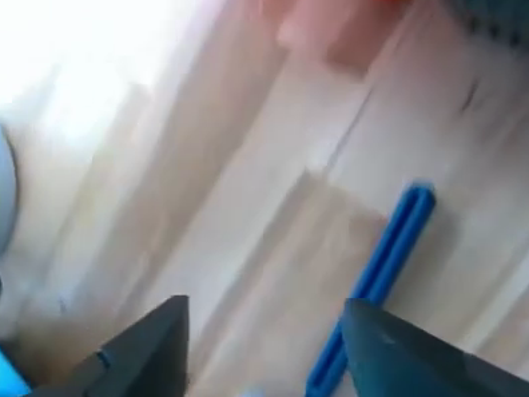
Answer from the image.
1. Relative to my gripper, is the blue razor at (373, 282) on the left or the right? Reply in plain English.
Relative to the gripper, the blue razor at (373, 282) is on the right.
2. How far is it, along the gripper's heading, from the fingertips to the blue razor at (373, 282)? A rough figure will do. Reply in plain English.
The fingertips would come level with the blue razor at (373, 282) after a forward move of 6 cm.
